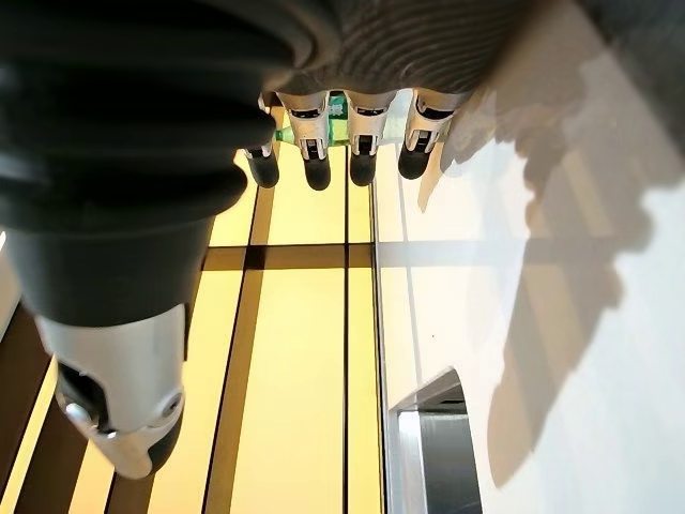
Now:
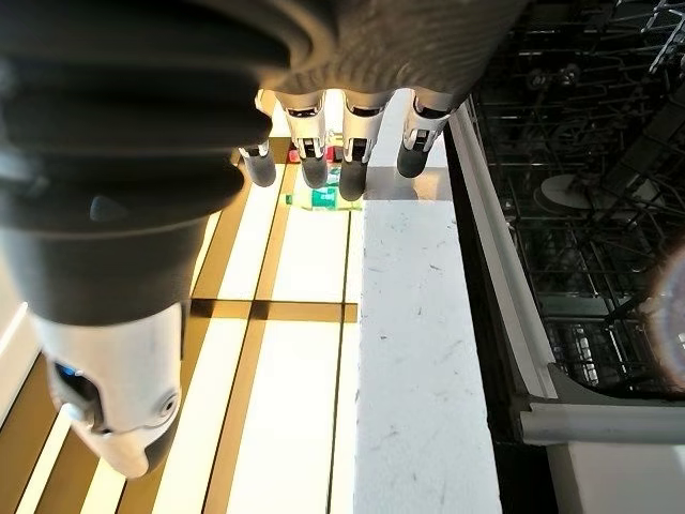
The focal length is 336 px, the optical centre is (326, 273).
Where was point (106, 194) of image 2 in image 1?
on the gripper
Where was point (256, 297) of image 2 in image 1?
[251, 242]
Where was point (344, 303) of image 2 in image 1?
[347, 244]
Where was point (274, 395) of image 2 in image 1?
[279, 346]
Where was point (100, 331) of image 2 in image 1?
on the gripper
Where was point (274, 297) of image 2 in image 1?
[270, 241]
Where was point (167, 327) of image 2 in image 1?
on the gripper
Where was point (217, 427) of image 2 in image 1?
[220, 383]
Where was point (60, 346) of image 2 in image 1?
on the gripper
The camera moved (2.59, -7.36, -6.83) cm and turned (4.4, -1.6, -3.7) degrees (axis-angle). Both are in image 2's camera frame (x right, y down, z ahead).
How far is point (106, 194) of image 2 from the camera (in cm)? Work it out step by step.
In image 1: it moves with the camera, so can't triangulate
Depth by eye: about 5.1 cm
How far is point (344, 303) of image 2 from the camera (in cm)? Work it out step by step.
In image 1: (347, 244)
Lens distortion: small
With the camera's turn undone = (347, 244) rotated by (-4.4, 1.6, 3.7) degrees = (357, 272)
Shift in y = 272 - 303 = -31 px
Pixels from centre = 272 - 273 = -1 px
Depth = (focal length * move down - pixels from centre * move ahead) / shift = (336 * (-7.36) - (-1) * (-6.83)) / (-31) = (-2472.96 - 6.83) / (-31) = -2479.79 / (-31) = 80.0 cm
